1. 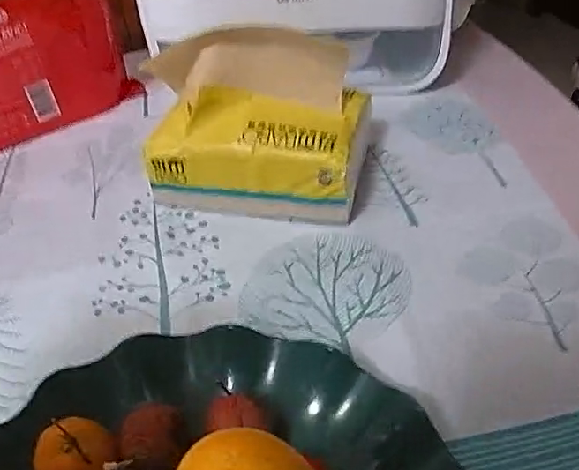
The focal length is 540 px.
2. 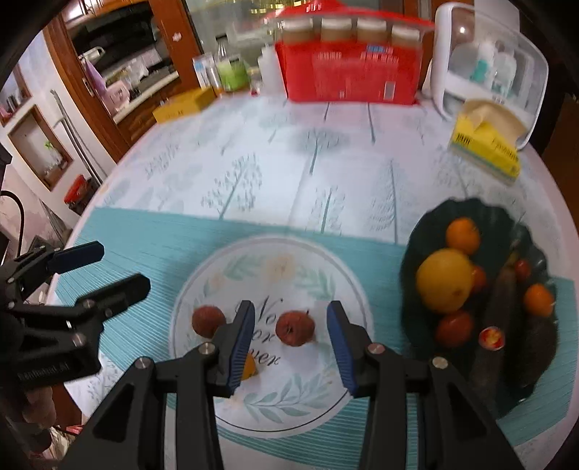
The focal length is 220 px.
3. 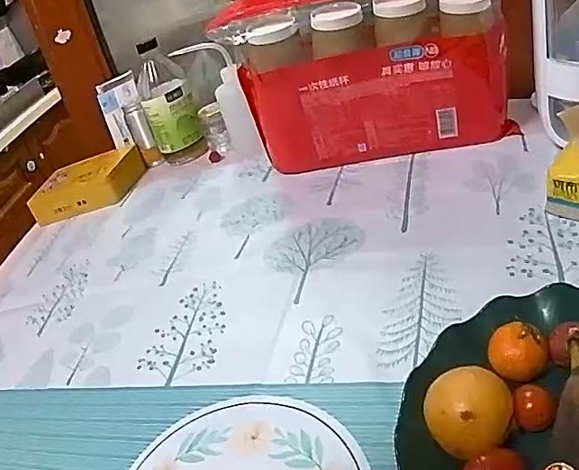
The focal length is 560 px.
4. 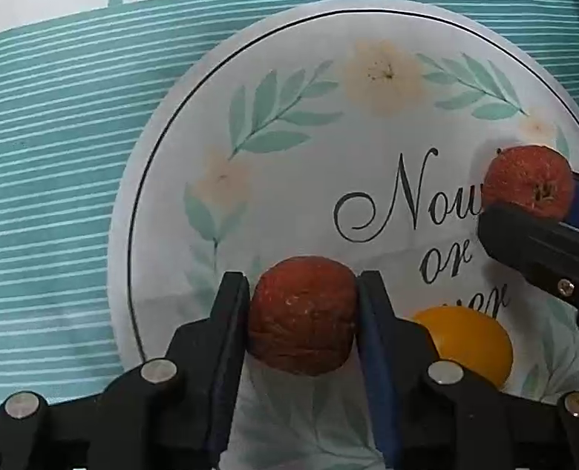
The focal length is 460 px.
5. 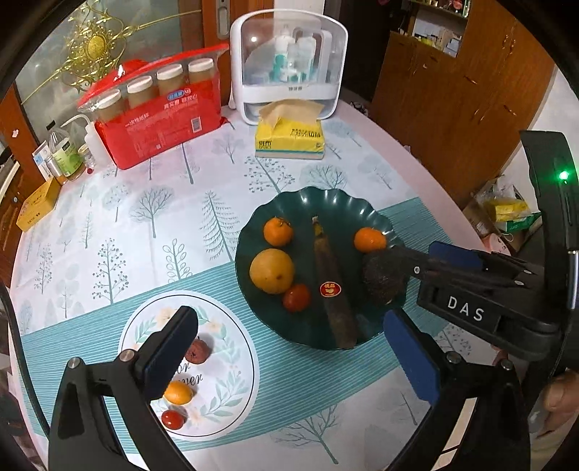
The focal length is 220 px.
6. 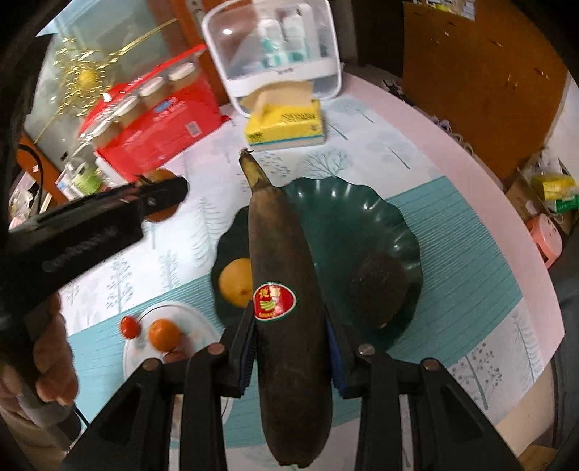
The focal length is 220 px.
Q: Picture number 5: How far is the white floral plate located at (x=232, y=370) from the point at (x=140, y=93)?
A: Best guess: 19.4 inches.
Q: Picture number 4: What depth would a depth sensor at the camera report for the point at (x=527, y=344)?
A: The depth is 5.7 inches.
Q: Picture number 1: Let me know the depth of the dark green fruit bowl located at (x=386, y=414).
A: 8.6 inches.
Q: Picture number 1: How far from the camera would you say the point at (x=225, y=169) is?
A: I'd say 13.0 inches.
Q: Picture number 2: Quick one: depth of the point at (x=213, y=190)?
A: 11.6 inches from the camera.
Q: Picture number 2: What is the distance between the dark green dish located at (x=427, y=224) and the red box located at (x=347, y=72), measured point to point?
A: Close to 13.0 inches.
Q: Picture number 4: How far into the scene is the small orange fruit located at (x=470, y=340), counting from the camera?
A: Estimated at 4.5 inches.
